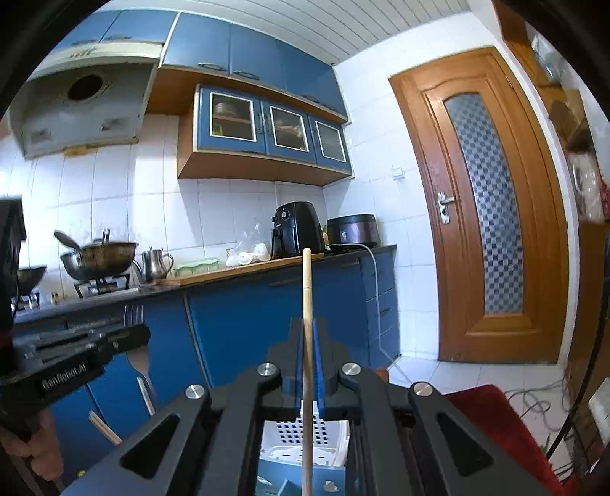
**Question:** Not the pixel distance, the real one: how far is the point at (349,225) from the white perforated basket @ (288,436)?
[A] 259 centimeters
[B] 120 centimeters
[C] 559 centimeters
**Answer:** B

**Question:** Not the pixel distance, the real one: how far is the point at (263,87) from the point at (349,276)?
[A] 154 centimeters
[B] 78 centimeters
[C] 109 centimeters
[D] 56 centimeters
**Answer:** C

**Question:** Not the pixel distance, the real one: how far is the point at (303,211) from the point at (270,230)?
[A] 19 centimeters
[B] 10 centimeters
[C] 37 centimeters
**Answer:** A

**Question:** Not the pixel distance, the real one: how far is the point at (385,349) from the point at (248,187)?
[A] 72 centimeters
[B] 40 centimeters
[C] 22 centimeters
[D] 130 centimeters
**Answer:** D

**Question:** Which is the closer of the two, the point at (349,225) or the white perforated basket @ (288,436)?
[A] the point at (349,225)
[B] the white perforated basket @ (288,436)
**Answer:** B

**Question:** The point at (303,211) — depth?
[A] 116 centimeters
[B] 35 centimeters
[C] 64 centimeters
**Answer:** A

